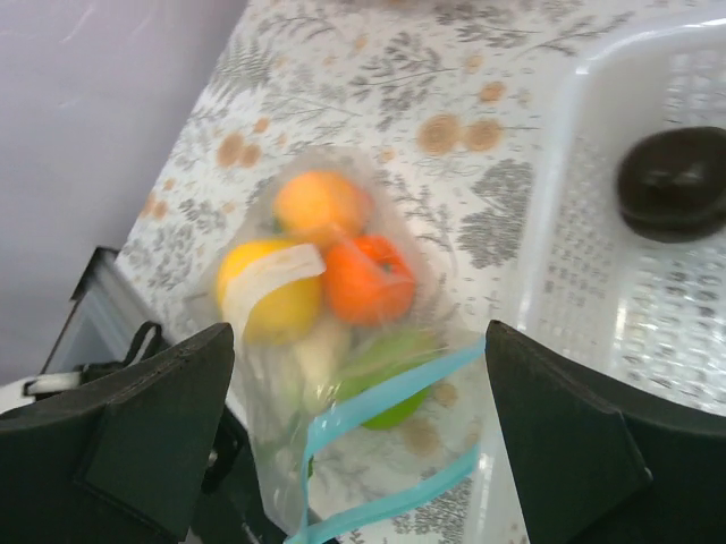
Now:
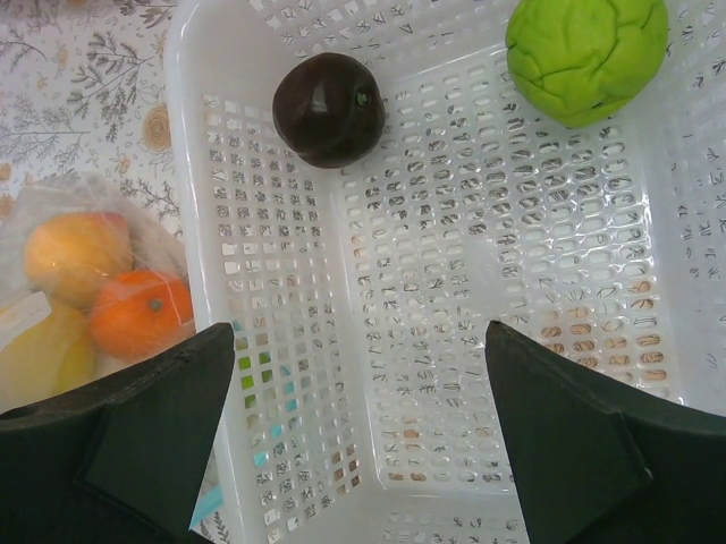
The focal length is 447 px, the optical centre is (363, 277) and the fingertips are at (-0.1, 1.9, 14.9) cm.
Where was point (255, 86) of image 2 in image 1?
[614, 136]
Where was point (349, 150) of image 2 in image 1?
[692, 229]
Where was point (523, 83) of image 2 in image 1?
out of view
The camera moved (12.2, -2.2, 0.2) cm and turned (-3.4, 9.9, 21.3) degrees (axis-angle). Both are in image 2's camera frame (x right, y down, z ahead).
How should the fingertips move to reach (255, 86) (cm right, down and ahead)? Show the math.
Match in image 1: (614, 136)
Lens distortion: small
Corrected for the turn = (614, 136) rotated by (3.4, -9.9, -21.3) degrees = (459, 52)
Shift in x = 459 - 255 = 204 px
Pixels from centre = 459 - 363 = 96 px
Depth = (focal length * move right - pixels from centre * move ahead) / shift = (447 * 12.2 - 96 * 0.2) / 204 = (5453.4 - 19.2) / 204 = 5434.2 / 204 = 26.6 cm
Right of the camera = (x - centre x) * depth / focal length = (255 - 363) * 26.6 / 447 = -6.4 cm
Down from the camera = (y - centre y) * depth / focal length = (86 - 277) * 26.6 / 447 = -11.4 cm
From the fingertips = (right, down, depth) - fingertips = (-6.4, -11.4, 26.6) - (-0.1, 1.9, 14.9) = (-6.3, -13.3, 11.7) cm
Would closing now pinch that exact spot? no
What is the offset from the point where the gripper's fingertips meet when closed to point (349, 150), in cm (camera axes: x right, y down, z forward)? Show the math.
Match in image 1: (692, 229)
Lens distortion: small
Corrected for the turn = (692, 229) rotated by (3.4, -9.9, -21.3) degrees = (551, 115)
Shift in x = 551 - 349 = 202 px
Pixels from centre = 551 - 363 = 188 px
Depth = (focal length * move right - pixels from centre * move ahead) / shift = (447 * 12.2 - 188 * 0.2) / 202 = (5453.4 - 37.6) / 202 = 5415.8 / 202 = 26.8 cm
Right of the camera = (x - centre x) * depth / focal length = (349 - 363) * 26.8 / 447 = -0.8 cm
Down from the camera = (y - centre y) * depth / focal length = (150 - 277) * 26.8 / 447 = -7.6 cm
From the fingertips = (right, down, depth) - fingertips = (-0.8, -7.6, 26.8) - (-0.1, 1.9, 14.9) = (-0.7, -9.5, 11.9) cm
Would closing now pinch that exact spot? no
